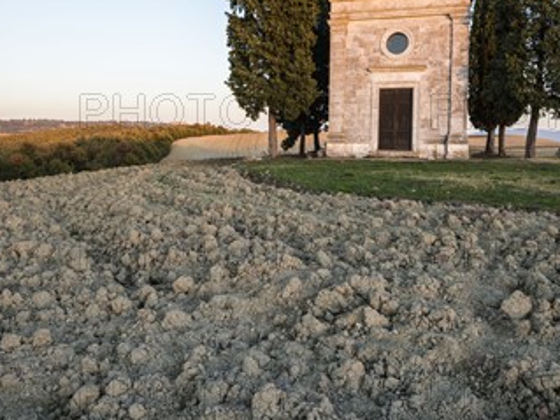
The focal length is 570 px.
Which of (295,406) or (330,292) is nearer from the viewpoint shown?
(295,406)

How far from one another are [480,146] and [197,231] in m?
25.6

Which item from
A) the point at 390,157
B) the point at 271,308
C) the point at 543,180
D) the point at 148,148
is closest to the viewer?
the point at 271,308

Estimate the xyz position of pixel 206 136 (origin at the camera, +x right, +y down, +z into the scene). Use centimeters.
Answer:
(-595, -595, 4499)

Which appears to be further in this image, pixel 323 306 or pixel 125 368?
pixel 323 306

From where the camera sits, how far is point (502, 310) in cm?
407

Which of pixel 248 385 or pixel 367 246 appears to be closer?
pixel 248 385

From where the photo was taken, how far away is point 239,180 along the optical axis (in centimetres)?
1256

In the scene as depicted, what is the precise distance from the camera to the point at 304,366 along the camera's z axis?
3.37 metres

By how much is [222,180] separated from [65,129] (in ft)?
76.4

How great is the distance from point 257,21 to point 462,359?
59.9ft

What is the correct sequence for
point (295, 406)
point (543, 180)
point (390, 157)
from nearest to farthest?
1. point (295, 406)
2. point (543, 180)
3. point (390, 157)

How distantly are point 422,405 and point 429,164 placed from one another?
14107 millimetres

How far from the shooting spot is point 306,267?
16.1 ft

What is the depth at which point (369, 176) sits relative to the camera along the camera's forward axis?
41.8 ft

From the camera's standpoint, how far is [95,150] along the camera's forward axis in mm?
22041

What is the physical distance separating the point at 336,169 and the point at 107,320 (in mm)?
11100

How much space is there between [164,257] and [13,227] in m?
2.54

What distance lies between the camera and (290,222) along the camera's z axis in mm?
6529

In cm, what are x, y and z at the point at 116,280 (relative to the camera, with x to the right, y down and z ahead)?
(-145, 62, 504)

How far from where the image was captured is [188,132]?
45203 millimetres

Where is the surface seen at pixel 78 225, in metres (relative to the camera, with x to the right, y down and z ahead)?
(-2.48, 0.19, 6.90)

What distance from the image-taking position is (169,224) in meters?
6.65
